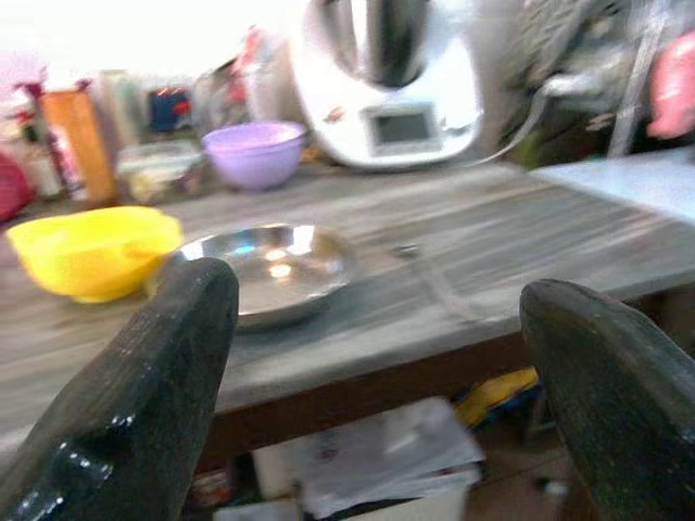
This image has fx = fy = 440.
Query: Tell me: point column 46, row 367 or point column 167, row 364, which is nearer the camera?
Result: point column 167, row 364
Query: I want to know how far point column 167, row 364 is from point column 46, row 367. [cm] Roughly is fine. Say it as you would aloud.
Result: twenty-nine centimetres
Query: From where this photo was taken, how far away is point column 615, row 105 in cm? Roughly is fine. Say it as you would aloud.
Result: seventy-four centimetres
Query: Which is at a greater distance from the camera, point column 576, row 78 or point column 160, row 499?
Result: point column 576, row 78
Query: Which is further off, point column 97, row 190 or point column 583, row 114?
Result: point column 583, row 114
